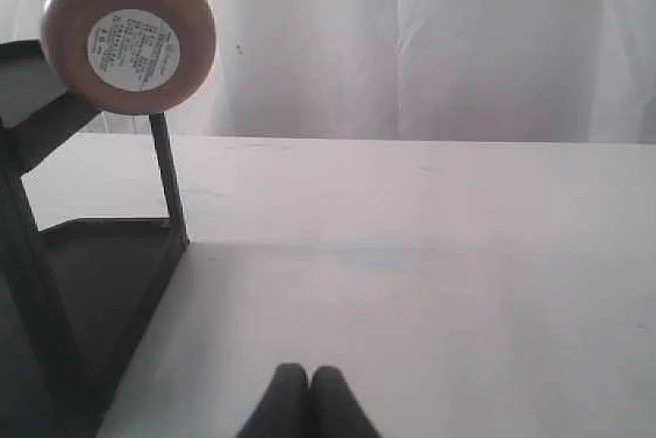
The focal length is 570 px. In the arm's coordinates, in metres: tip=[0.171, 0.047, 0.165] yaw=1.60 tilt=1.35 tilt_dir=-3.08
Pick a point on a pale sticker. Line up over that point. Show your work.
Pale sticker: pixel (129, 48)
Spot straight below the gripper: below the image
Offset right in the image ≈ -0.085 m
Offset up in the image ≈ 0.213 m
Image right, in the arm's axes = (cos(yaw), sin(yaw)) = (cos(1.60), sin(1.60)) = (-0.029, 1.000)
Image up, in the arm's axes = (-sin(yaw), cos(yaw)) = (-1.000, -0.029)
Move = offset right · image right + offset up · image up = -0.085 · (-0.029, 1.000) + 0.213 · (-1.000, -0.029) = (-0.211, -0.091) m
Target = tip + move = (0.171, 0.047) + (-0.211, -0.091) = (-0.040, -0.044) m
Length of the move = √((-0.211)² + (-0.091)²) = 0.230 m
Lined up to begin with (within 0.02 m)? 0.230 ≥ 0.02, so no
